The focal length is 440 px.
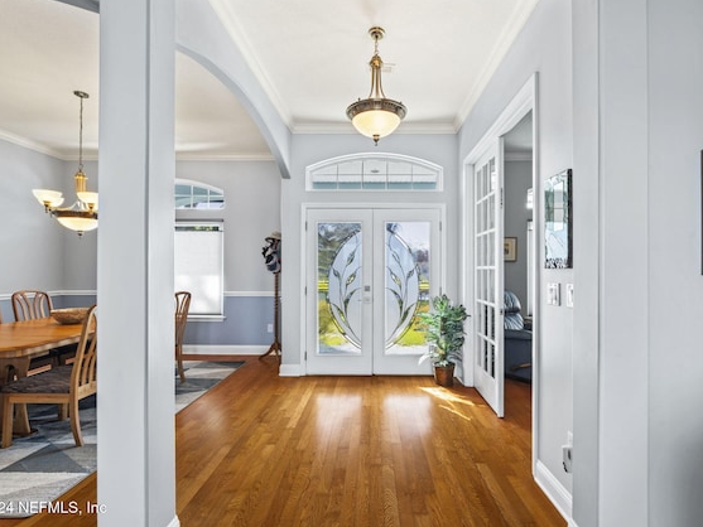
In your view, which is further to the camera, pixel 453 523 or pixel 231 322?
pixel 231 322

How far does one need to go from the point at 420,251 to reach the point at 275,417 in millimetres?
2467

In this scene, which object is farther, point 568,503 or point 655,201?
point 568,503

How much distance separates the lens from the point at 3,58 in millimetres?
3598

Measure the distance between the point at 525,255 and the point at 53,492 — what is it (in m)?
5.87

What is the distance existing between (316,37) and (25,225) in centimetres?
506

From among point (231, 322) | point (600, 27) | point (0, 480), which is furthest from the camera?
point (231, 322)

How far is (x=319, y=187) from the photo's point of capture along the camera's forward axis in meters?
5.21

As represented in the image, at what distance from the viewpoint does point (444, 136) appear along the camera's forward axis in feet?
16.7

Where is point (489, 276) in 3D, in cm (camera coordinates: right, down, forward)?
(131, 13, 409)

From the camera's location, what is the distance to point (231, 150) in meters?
6.21

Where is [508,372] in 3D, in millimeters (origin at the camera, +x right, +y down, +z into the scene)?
(1767, 1231, 4856)

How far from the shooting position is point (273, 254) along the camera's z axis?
19.2 ft

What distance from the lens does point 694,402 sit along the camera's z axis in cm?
172

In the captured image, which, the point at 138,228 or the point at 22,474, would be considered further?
the point at 22,474

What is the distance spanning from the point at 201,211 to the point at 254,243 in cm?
92

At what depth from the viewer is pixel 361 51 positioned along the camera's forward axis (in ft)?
11.0

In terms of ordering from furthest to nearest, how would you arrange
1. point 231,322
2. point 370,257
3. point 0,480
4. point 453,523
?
point 231,322 → point 370,257 → point 0,480 → point 453,523

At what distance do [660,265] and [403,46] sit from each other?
2.41 m

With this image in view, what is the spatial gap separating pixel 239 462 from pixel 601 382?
2249mm

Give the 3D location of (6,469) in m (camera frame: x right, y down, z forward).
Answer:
(-2.14, 1.28, 2.82)

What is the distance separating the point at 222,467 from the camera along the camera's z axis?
2817 mm

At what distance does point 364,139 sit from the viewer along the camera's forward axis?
5137 mm
